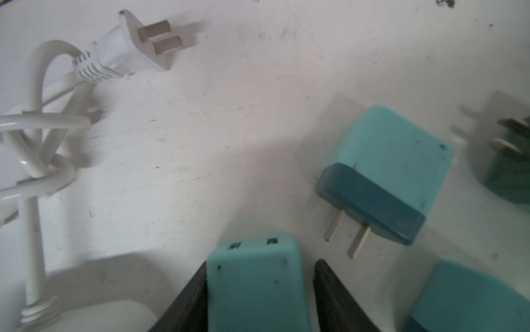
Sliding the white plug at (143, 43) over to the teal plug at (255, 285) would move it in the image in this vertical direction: down.
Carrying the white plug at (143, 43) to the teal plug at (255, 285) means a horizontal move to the right in the frame.
